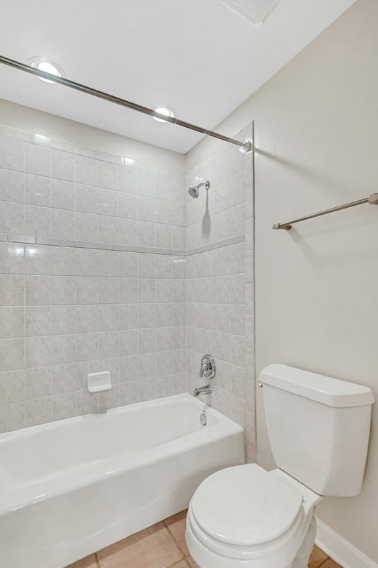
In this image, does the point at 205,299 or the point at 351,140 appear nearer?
the point at 351,140

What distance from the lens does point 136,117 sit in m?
2.13

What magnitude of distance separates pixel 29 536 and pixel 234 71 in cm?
248

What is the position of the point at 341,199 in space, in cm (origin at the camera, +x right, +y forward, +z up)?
(69, 133, 38)

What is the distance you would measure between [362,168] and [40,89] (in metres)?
1.87

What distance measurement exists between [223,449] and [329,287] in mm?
1154

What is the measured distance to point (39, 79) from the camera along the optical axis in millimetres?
1766

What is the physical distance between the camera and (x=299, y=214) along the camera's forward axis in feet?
5.06

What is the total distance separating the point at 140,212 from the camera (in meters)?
2.42

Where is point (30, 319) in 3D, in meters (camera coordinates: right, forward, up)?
(-1.03, 2.02, -0.23)

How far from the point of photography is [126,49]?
155 cm

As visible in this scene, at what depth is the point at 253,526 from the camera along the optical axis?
997 millimetres

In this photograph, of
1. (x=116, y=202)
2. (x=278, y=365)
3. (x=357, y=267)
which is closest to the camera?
(x=357, y=267)

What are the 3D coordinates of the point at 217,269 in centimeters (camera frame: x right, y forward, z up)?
(21, 219, 10)

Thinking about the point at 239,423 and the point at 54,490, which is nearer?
the point at 54,490

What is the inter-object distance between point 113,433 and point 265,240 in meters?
1.70

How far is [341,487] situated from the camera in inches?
47.3

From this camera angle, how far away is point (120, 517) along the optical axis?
5.01ft

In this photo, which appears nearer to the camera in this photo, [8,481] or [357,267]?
[357,267]

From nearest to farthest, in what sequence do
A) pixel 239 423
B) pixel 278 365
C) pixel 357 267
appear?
pixel 357 267
pixel 278 365
pixel 239 423

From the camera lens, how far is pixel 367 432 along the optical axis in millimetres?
1183

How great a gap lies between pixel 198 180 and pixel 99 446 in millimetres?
2117

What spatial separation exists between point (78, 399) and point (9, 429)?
1.40 feet
